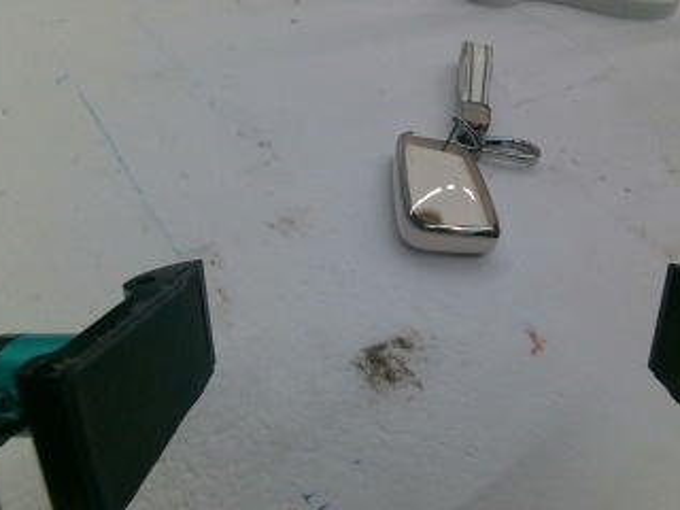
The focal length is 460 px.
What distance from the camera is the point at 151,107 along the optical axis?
0.24 m

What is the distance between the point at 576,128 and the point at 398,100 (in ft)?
0.35

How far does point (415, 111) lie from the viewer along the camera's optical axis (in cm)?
25.9

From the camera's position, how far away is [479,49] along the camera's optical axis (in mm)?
272

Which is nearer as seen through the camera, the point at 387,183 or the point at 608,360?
the point at 608,360

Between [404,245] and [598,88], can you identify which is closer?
[404,245]

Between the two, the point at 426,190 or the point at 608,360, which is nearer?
the point at 608,360

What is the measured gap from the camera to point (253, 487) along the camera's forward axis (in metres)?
0.13

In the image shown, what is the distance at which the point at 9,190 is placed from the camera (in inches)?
7.79

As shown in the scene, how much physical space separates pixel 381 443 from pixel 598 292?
0.11 m

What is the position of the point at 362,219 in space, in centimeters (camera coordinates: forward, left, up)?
(19.9, -1.0, 1.5)

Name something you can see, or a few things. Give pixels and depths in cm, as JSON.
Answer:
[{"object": "key fob", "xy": [445, 192], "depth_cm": 19.2}]

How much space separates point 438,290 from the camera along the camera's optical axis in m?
0.18

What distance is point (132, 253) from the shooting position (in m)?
0.18

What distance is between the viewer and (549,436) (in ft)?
0.46

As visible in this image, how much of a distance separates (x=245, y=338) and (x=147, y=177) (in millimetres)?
94

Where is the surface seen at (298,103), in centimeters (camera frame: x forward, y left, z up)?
(25.6, 2.2, 8.3)

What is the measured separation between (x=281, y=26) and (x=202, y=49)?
62 mm
